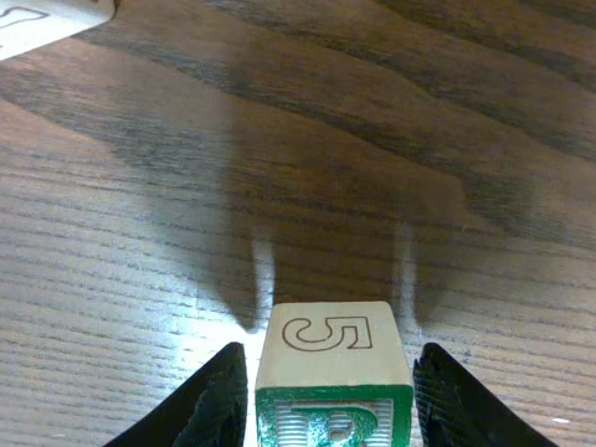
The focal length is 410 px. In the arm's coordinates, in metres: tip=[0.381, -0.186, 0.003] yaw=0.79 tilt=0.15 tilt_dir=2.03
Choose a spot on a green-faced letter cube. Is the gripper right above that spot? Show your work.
Green-faced letter cube: at (328, 361)
Going straight down, the gripper lands at: (324, 366)
Gap right in the picture ≈ 0.000 m
Gap up in the picture ≈ 0.010 m
Picture right, in the arm's axes = (cos(yaw), sin(yaw)) = (cos(0.79), sin(0.79)) = (0.704, 0.710)
Picture up, in the arm's axes = (-sin(yaw), cos(yaw)) = (-0.710, 0.704)
Move = gap right × picture right + gap up × picture up = 0.000 × (0.704, 0.710) + 0.010 × (-0.710, 0.704) = (-0.007, 0.007) m
New position = tip + move = (0.381, -0.186) + (-0.007, 0.007) = (0.374, -0.179) m
Length of the move = √((-0.007)² + 0.007²) = 0.010 m
Lined up (within 0.02 m)? 0.010 < 0.02, so yes
